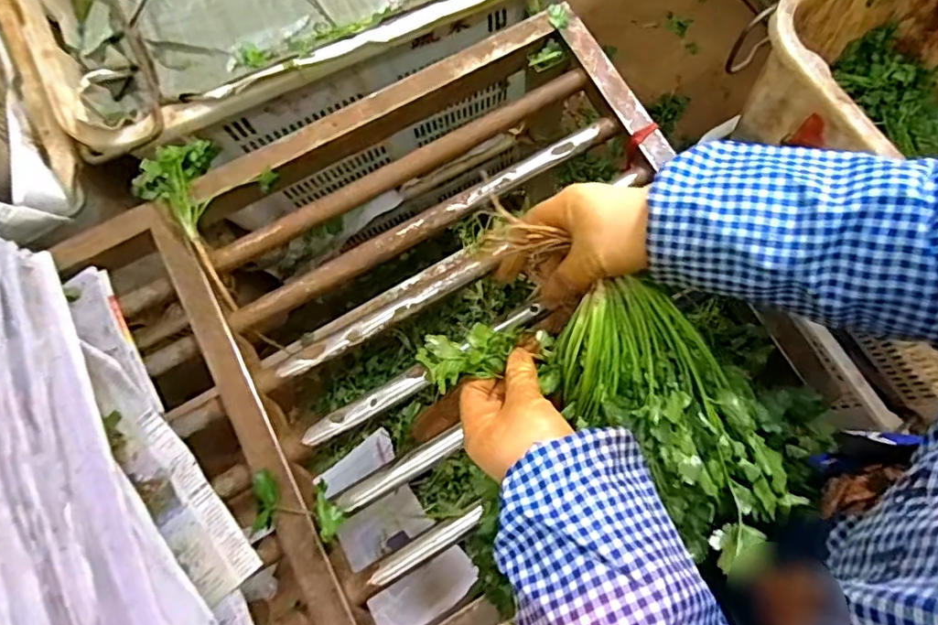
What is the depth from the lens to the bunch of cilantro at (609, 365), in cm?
42.3
